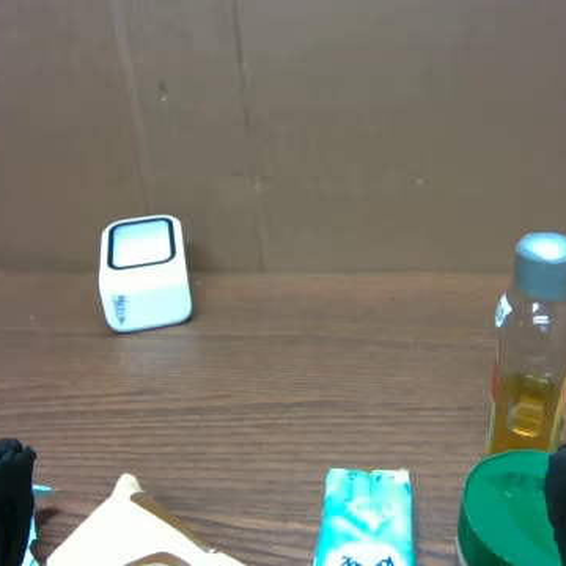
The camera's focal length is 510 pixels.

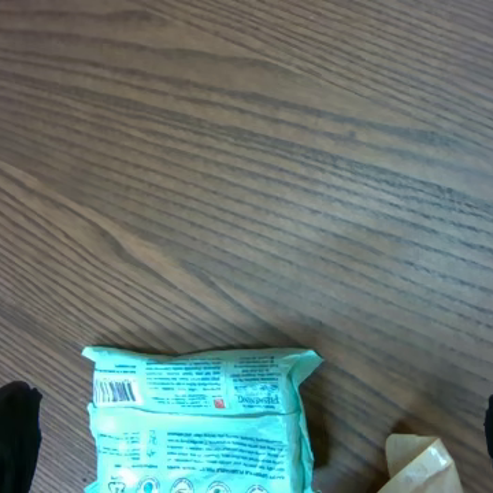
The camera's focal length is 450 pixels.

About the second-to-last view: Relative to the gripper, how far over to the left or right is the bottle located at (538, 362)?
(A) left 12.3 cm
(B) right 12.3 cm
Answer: (B) right 12.3 cm
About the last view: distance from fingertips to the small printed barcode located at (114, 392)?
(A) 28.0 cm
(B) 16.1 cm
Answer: (B) 16.1 cm
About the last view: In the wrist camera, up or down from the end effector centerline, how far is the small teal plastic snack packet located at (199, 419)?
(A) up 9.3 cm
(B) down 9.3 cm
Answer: (B) down 9.3 cm
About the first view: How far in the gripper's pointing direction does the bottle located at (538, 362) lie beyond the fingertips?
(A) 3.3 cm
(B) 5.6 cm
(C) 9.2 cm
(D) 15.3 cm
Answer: (D) 15.3 cm
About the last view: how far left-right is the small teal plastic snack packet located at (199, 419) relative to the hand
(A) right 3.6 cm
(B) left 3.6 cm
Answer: (B) left 3.6 cm
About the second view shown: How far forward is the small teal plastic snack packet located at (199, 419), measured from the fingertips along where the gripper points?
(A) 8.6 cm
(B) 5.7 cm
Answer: (A) 8.6 cm
